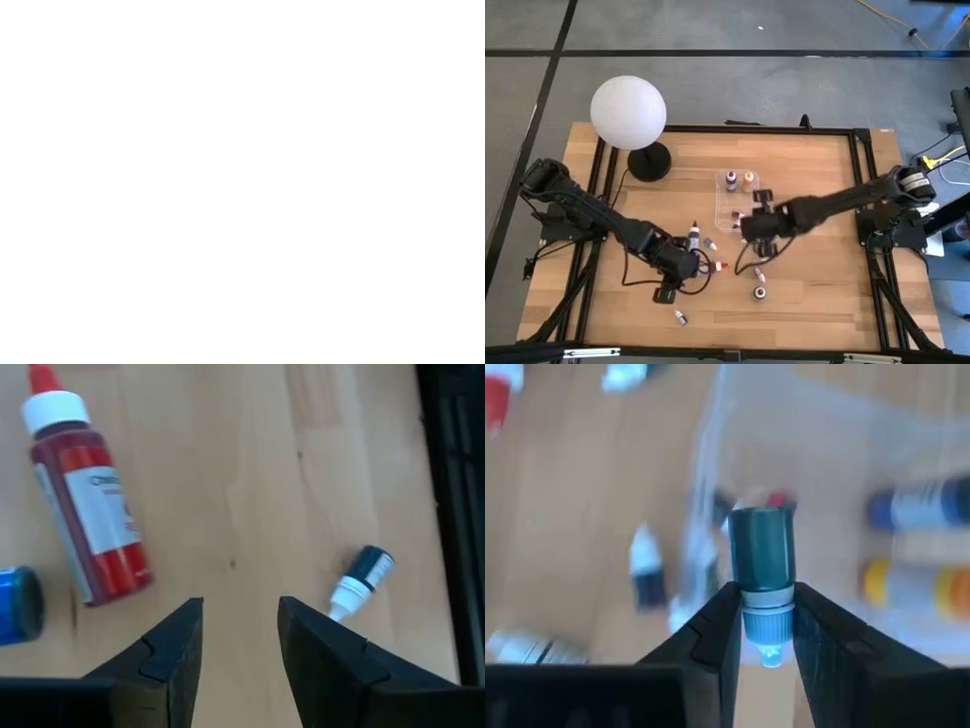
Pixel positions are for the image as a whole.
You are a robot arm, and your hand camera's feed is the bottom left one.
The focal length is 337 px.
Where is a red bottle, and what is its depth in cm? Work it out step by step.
Position in the image: (84, 499)
Endpoints: (44, 492), (113, 466)
Apparent size = sqrt((113 - 44)^2 + (492 - 466)^2) = 74 px
Physical size ≈ 3.2 cm
Depth = focal length * physical size / apparent size = 337 * 3.2 / 74 = 14.6 cm
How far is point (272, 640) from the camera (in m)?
0.192
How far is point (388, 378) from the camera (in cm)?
21.2
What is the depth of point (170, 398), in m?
0.184
